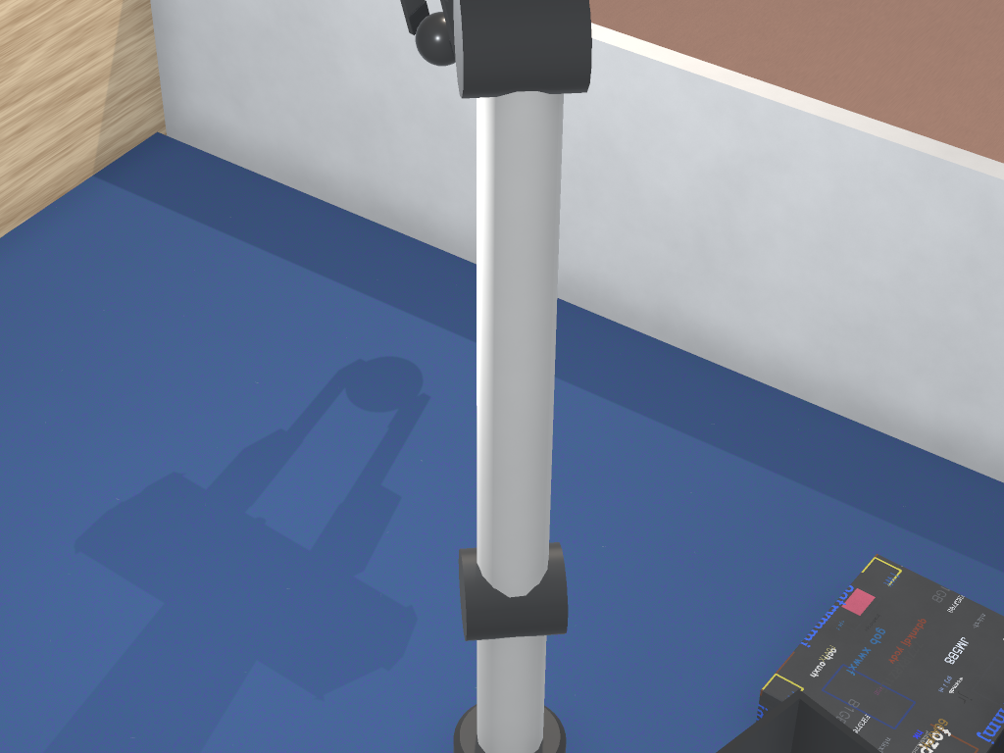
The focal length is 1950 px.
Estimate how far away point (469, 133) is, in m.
1.684
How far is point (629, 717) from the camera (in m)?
1.343
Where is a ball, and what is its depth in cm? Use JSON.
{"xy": [434, 40], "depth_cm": 153.4}
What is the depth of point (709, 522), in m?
1.490
